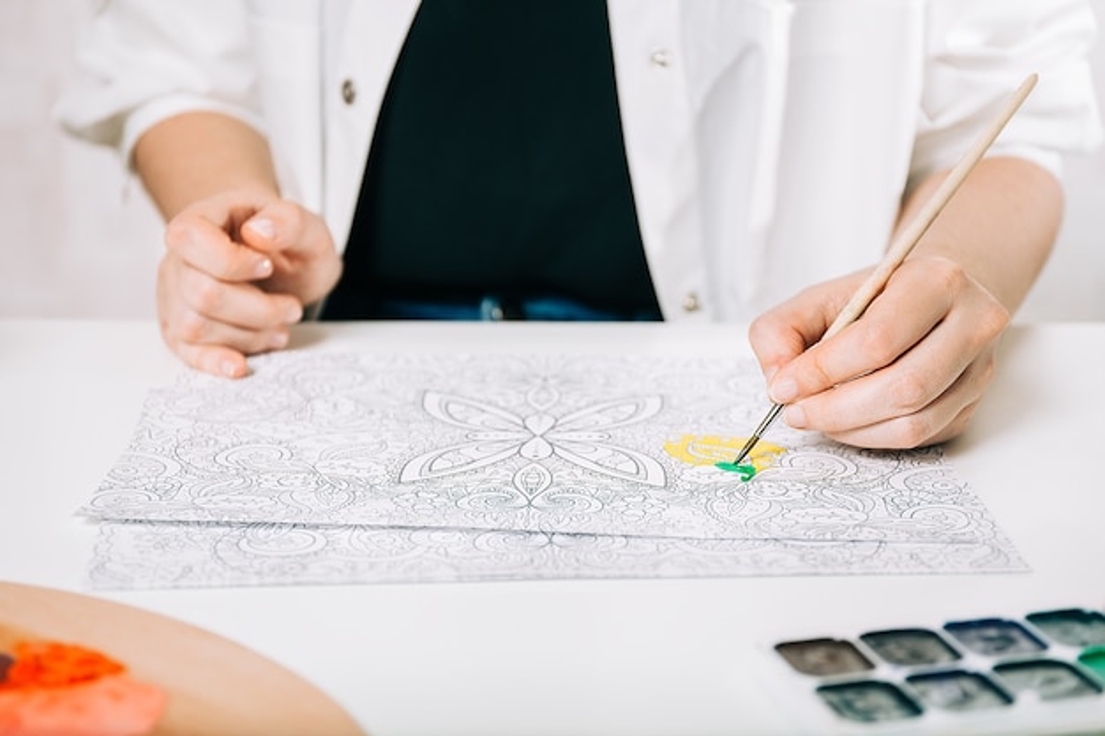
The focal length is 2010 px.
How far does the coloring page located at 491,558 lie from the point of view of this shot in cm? About 63.2 centimetres.
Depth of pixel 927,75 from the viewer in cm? About 98.3 centimetres.
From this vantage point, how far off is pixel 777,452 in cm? About 71.9 centimetres.
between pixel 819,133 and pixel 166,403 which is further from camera Pixel 819,133.
